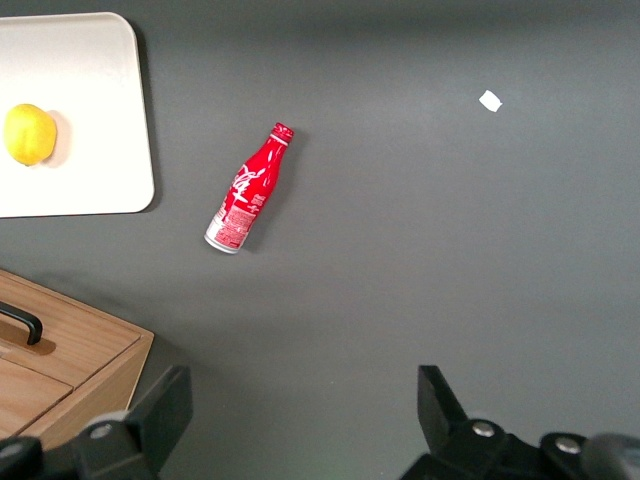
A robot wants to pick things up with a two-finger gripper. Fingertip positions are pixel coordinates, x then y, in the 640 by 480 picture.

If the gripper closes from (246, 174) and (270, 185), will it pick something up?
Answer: No

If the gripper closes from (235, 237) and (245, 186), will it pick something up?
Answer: No

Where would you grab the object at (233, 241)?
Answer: [[231, 174], [276, 201]]

